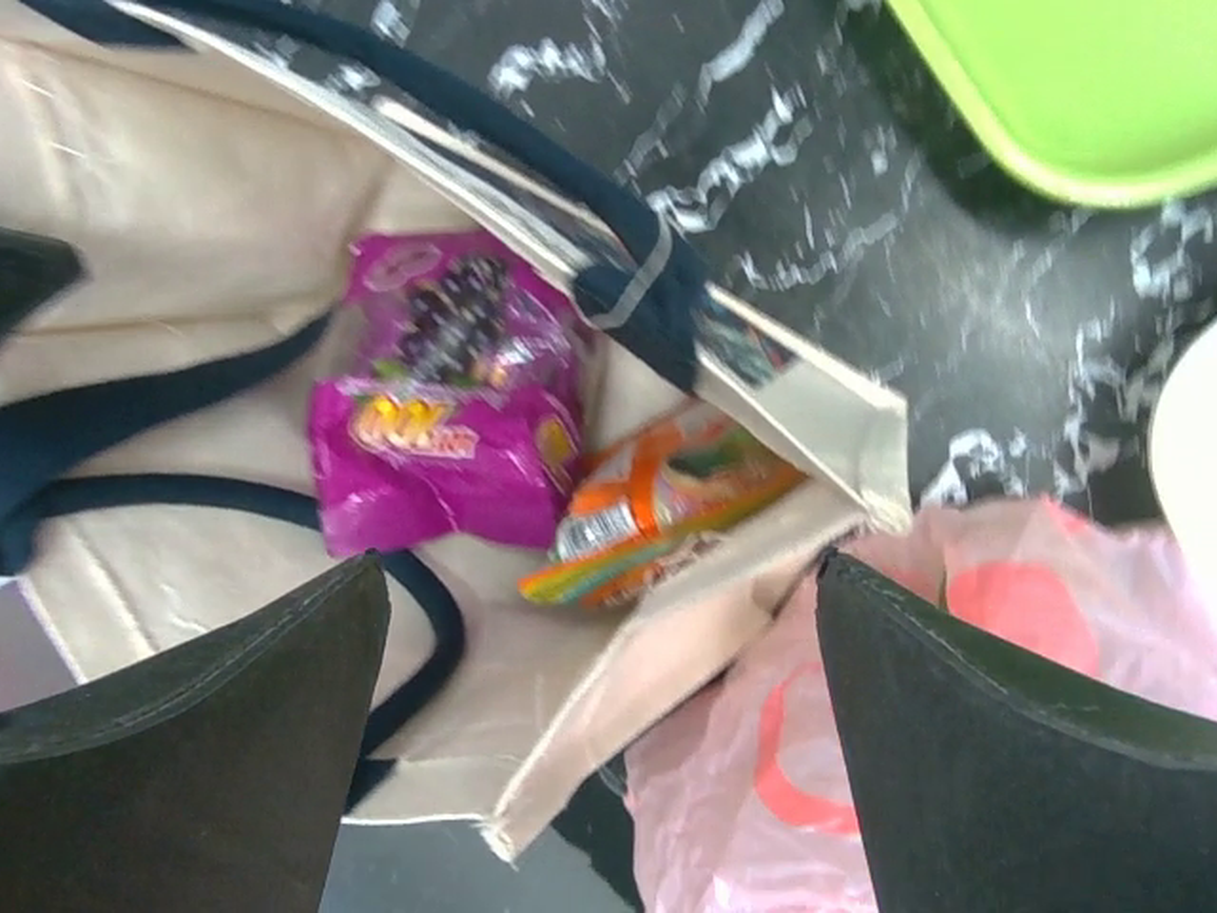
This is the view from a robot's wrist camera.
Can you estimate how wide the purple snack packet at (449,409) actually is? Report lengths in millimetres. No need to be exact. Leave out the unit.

124

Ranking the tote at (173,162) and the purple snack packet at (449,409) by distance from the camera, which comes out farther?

purple snack packet

